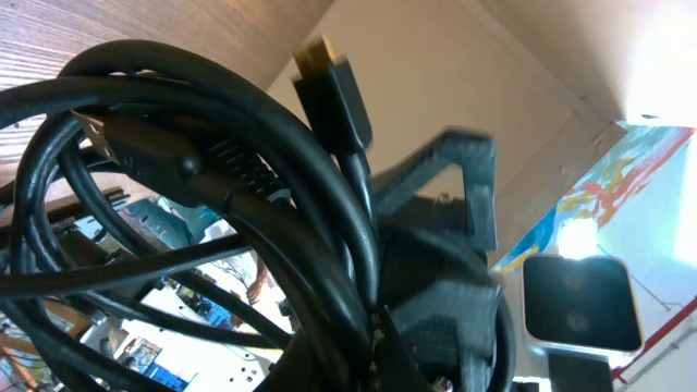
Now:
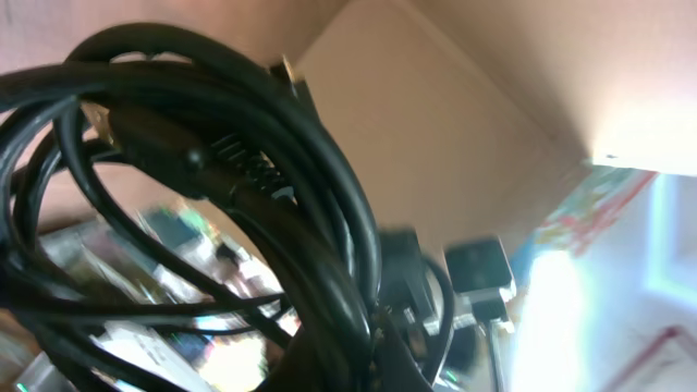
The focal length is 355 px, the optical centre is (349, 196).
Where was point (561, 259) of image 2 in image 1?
[586, 227]
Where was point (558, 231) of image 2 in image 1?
[583, 199]
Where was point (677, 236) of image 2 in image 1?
out of view
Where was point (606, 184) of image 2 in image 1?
[638, 147]
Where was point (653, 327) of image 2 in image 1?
[681, 294]
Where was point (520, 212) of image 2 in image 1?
[546, 179]
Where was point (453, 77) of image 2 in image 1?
[476, 38]
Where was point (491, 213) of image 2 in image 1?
[516, 181]
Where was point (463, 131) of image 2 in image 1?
[487, 95]
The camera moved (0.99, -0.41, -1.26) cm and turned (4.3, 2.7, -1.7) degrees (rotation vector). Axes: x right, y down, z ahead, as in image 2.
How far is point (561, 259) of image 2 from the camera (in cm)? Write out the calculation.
Match in image 1: (586, 227)
Lens distortion: small
Without the rotation = (586, 227) rotated by (-4.3, -2.7, 1.7) degrees = (563, 259)
Disparity in x = 563 - 561 = 2 px, too small to triangulate
Depth: about 264.8 cm
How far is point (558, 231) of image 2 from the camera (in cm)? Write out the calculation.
Match in image 1: (583, 199)
Lens distortion: small
Without the rotation = (583, 199) rotated by (-4.3, -2.7, 1.7) degrees = (560, 232)
Disparity in x = 560 - 558 = 2 px, too small to triangulate
Depth: about 271.4 cm
